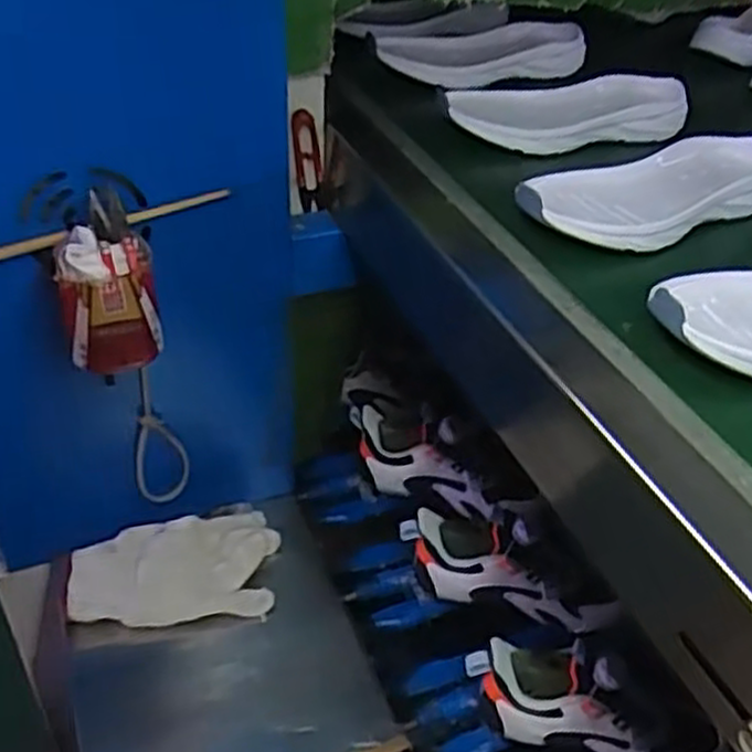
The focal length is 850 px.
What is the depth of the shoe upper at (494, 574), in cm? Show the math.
Opposite edges: (413, 549), (618, 606)
Actual size ≈ 19.9 cm
Apparent size = √((618 − 413)² + (606 − 549)²) = 213 px
Distance = focal length × actual size ÷ apparent size = 850 × 19.9 ÷ 213 = 79.4 cm
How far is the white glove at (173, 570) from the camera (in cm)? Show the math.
Opposite edges: (70, 570), (279, 548)
Actual size ≈ 18.9 cm
Apparent size = √((279 − 70)² + (570 − 548)²) = 210 px
Distance = focal length × actual size ÷ apparent size = 850 × 18.9 ÷ 210 = 76.5 cm
